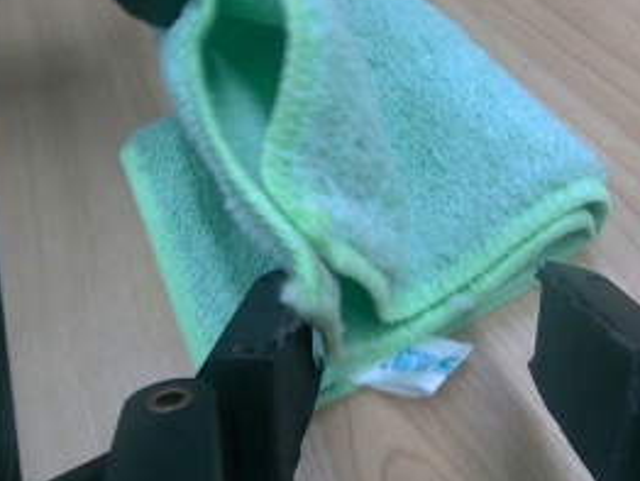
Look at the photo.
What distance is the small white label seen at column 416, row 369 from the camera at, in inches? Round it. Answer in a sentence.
Along the camera's viewing axis, the small white label seen at column 416, row 369 is 5 inches out.
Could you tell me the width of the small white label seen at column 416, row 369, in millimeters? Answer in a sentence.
The small white label seen at column 416, row 369 measures 13 millimeters across.
